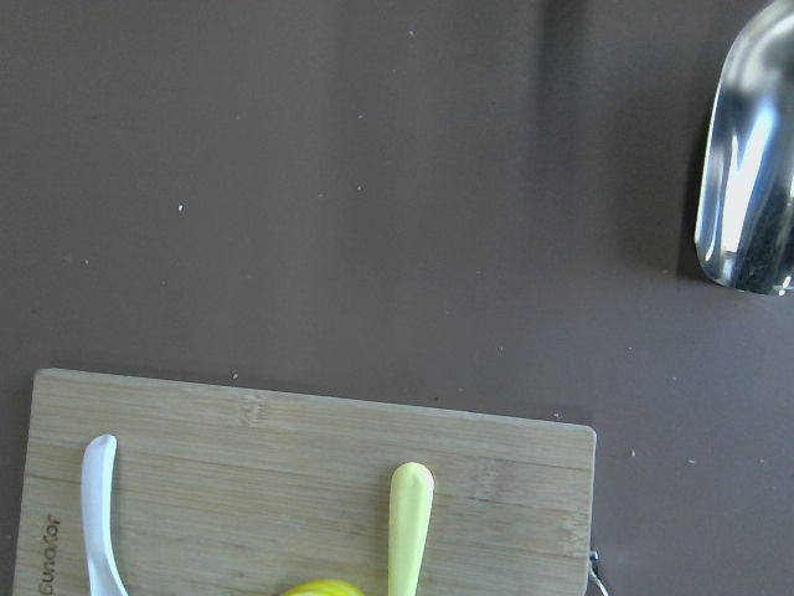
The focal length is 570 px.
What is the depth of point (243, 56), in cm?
35.7
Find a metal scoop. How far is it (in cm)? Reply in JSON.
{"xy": [746, 214], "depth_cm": 28.4}
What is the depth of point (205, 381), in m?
0.349
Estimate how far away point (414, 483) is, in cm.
29.8
